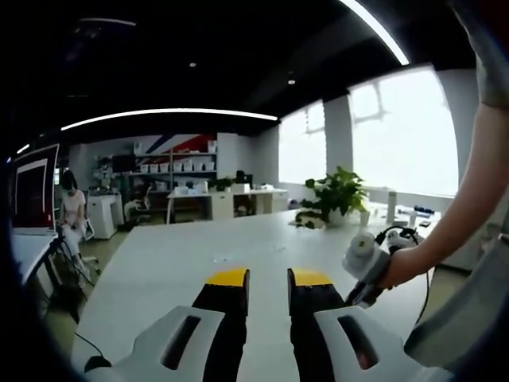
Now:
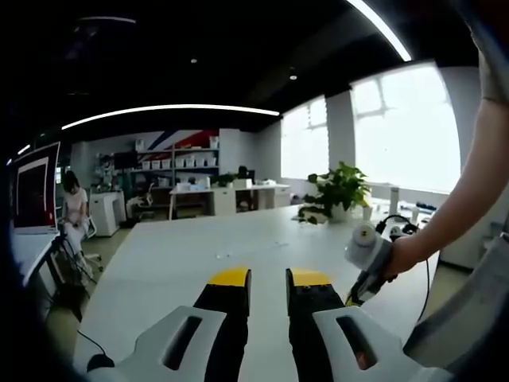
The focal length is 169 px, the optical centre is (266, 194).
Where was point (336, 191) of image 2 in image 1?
[333, 196]
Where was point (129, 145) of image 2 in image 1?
[127, 148]
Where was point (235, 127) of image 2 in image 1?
[233, 132]
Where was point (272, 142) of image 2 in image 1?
[270, 147]
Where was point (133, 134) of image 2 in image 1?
[131, 137]
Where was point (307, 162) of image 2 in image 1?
[304, 167]
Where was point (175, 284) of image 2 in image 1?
[172, 288]
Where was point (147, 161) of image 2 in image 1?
[145, 164]
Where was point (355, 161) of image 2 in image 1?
[353, 165]
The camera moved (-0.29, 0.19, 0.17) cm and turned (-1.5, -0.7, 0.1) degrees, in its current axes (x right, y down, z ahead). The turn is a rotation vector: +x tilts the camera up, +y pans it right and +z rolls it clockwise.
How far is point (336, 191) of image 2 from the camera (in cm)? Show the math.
In image 1: (333, 196)
Lens distortion: small
With the camera's turn undone = (333, 196) rotated by (1.5, 0.7, -0.1) degrees = (335, 191)
Disparity in x = 335 - 336 = -1 px, too small to triangulate
Depth by eye: about 89.3 cm
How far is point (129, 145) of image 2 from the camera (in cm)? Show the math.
In image 1: (127, 148)
Lens distortion: too large to triangulate
Depth by eye: about 402.7 cm
